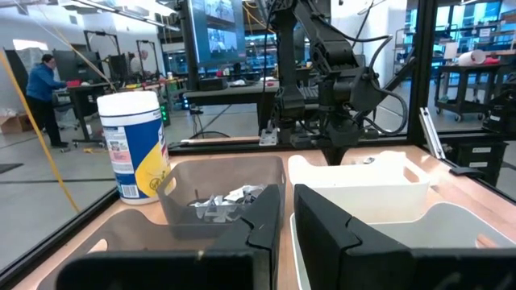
What is the projected distance from the fingertips to the grey bin at column 205, row 177 along the approach direction? I'd say 34.2 cm.
Q: lateral offset of the grey bin at column 205, row 177 from the end effector's fingertips. Roughly 11.4 cm left for the grey bin at column 205, row 177.
